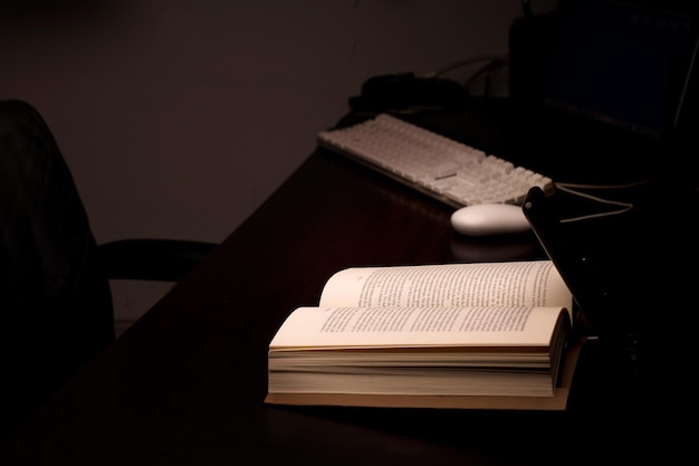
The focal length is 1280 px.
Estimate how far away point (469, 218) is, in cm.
127.0
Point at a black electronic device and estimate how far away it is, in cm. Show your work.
Position in the image: (409, 93)
Edge pixels: (350, 100), (467, 92)
Apparent size = sqrt((467 - 350)^2 + (100 - 92)^2) = 117 px
Physical size: about 16.3 cm
Depth = focal length * physical size / apparent size = 1280 * 16.3 / 117 = 178.3 cm
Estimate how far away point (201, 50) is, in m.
1.999
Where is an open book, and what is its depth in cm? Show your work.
Position in the image: (431, 339)
Edge pixels: (268, 354), (570, 327)
Apparent size = sqrt((570 - 268)^2 + (354 - 327)^2) = 303 px
Physical size: about 24.1 cm
Depth = focal length * physical size / apparent size = 1280 * 24.1 / 303 = 101.8 cm
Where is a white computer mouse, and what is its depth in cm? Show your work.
Position in the image: (489, 219)
Edge pixels: (451, 219), (527, 220)
Apparent size = sqrt((527 - 451)^2 + (220 - 219)^2) = 76 px
Physical size: about 7.5 cm
Depth = focal length * physical size / apparent size = 1280 * 7.5 / 76 = 126.3 cm
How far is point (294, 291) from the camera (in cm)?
119.1
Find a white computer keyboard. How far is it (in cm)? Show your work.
Position in the image: (432, 163)
Edge pixels: (321, 132), (546, 190)
Apparent size = sqrt((546 - 321)^2 + (190 - 132)^2) = 232 px
Physical size: about 26.6 cm
Depth = focal length * physical size / apparent size = 1280 * 26.6 / 232 = 146.8 cm
